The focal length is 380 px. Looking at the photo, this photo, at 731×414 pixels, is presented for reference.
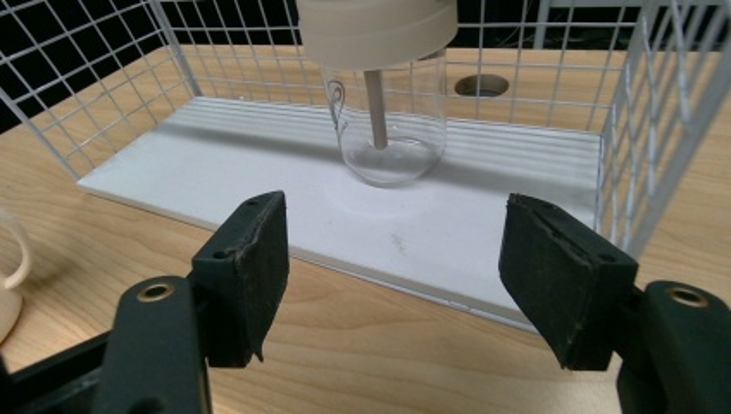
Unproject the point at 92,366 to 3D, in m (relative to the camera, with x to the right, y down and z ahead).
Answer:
(-0.045, 0.026, 0.061)

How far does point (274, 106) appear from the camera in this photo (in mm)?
359

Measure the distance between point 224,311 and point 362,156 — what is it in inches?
6.63

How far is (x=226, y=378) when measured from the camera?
189 millimetres

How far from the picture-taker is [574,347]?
0.242 feet

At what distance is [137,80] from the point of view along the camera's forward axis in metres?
0.526

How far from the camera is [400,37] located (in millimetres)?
173

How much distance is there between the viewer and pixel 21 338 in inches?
9.06

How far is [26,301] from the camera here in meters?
0.253

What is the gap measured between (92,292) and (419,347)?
21.9cm

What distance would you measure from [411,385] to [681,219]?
179mm

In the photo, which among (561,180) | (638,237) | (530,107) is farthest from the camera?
(530,107)

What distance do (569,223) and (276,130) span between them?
281mm

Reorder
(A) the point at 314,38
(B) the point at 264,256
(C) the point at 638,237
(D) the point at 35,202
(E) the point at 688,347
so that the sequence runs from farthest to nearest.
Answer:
(D) the point at 35,202, (A) the point at 314,38, (C) the point at 638,237, (B) the point at 264,256, (E) the point at 688,347

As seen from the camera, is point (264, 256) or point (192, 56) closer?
point (264, 256)

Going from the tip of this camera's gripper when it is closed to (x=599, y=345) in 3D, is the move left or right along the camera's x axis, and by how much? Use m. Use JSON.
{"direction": "right", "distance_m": 0.037}

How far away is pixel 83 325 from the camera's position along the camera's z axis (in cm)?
22.9

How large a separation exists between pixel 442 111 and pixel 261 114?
196mm

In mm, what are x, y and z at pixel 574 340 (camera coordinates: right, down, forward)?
(41, 26, 73)

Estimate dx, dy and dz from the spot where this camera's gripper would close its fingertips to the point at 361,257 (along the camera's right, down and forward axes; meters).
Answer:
(-0.011, 0.022, 0.097)

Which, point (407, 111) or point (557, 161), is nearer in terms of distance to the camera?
point (407, 111)

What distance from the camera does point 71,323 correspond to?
232mm

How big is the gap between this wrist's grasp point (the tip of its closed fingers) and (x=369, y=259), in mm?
97

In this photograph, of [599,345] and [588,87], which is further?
[588,87]

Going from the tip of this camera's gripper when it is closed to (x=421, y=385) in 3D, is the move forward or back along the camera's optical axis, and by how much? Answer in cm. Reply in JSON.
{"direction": "forward", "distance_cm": 5.9}

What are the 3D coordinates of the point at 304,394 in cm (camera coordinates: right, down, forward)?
(-2.9, 8.9, 17.7)

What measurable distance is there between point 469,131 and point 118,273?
0.267m
